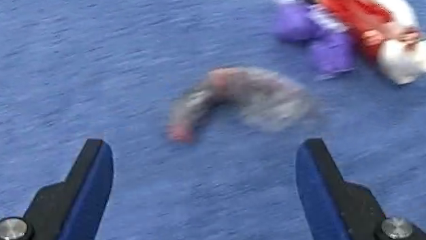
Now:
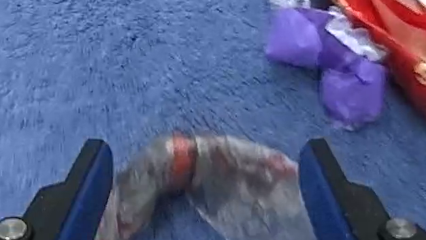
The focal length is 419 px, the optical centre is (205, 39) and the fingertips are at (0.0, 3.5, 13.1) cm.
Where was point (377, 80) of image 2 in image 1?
[343, 44]
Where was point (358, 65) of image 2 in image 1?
[329, 35]
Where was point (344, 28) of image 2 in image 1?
[321, 15]
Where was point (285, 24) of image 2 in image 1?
[285, 14]
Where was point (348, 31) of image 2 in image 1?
[324, 16]
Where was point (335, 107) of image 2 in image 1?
[318, 65]
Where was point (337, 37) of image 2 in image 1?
[315, 19]
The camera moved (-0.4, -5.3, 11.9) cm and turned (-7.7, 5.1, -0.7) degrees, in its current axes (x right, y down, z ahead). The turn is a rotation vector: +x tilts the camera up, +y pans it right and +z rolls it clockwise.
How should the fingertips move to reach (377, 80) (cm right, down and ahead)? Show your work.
Same point in image 1: (343, 44)
Lens distortion: noticeable, but triangulation still works here
Without the rotation = (343, 44) rotated by (7.7, -5.1, 0.7) degrees = (304, -11)
Shift in y = -11 - 80 = -91 px
Pixels from centre = -11 - 39 = -50 px
Depth = (focal length · move down - pixels from centre · move ahead) / shift = (419 · (-5.3) - (-50) · 11.9) / (-91) = (-2220.7 - (-595)) / (-91) = -1625.7 / (-91) = 17.9 cm
Right of the camera ≈ 7.8 cm
Down from the camera ≈ 1.8 cm
Offset = (right, down, depth) - fingertips = (7.8, 1.8, 17.9) - (0.0, 3.5, 13.1) = (7.8, -1.7, 4.8) cm
Is that point where the fingertips would close? no
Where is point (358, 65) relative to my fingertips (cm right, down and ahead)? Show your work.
Same point in image 1: (329, 35)
Lens distortion: small
Without the rotation = (329, 35) rotated by (7.7, -5.1, 0.7) degrees = (291, -20)
Shift in y = -20 - 65 = -85 px
Pixels from centre = -20 - 39 = -59 px
Depth = (focal length · move down - pixels from centre · move ahead) / shift = (419 · (-5.3) - (-59) · 11.9) / (-85) = (-2220.7 - (-702.1)) / (-85) = -1518.6 / (-85) = 17.9 cm
Right of the camera ≈ 6.8 cm
Down from the camera ≈ 1.2 cm
Offset = (right, down, depth) - fingertips = (6.8, 1.2, 17.9) - (0.0, 3.5, 13.1) = (6.8, -2.3, 4.8) cm
Is that point where the fingertips would close? no
